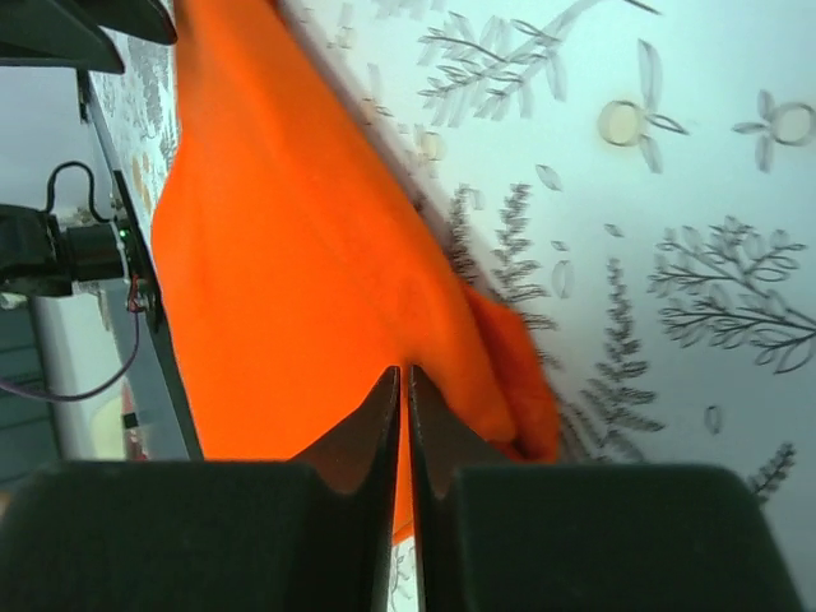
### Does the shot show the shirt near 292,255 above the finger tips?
Yes.

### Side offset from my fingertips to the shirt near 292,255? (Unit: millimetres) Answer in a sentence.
To be in line with the shirt near 292,255, the fingertips should slide 42 mm left.

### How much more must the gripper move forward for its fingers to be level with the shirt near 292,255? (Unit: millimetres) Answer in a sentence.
Only counting the approach direction, the shirt near 292,255 is forward of the fingertip plane by 55 mm.

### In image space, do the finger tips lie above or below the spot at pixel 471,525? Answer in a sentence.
The finger tips appear above the spot at pixel 471,525 in the shot.

